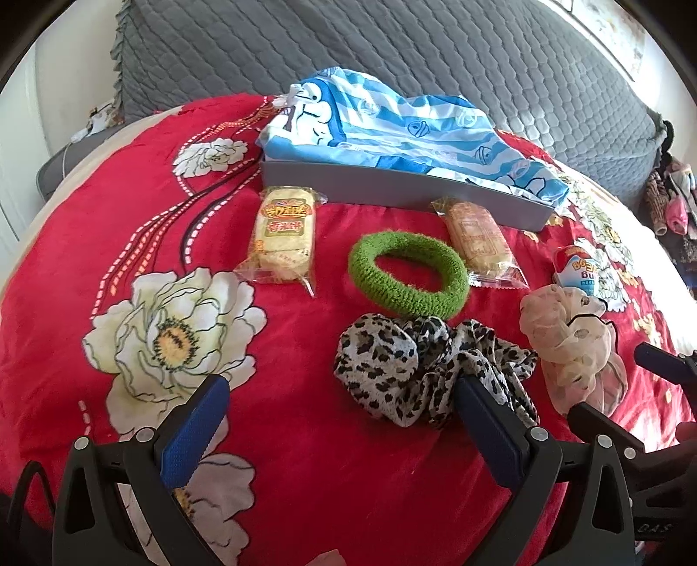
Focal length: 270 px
Of the blue-and-white striped cloth at column 392, row 122 and the point at column 267, row 338, the one sitting further away is the blue-and-white striped cloth at column 392, row 122.
Depth comparison of the grey box at column 392, row 186 and the green scrunchie at column 407, row 271: the farther is the grey box.
In this image, the point at column 264, row 226 is behind the sheer cream scrunchie at column 571, row 343 by roughly 6.1cm.
Of the pair the leopard-print scrunchie at column 409, row 365 and the red floral bedspread at column 304, row 348, the one farther out is the red floral bedspread.
Of the point at column 312, row 81 and the point at column 285, row 387, the shallower in depth is the point at column 285, row 387.
Of the point at column 454, row 368 and the point at column 532, row 256, the shallower in depth is the point at column 454, row 368.
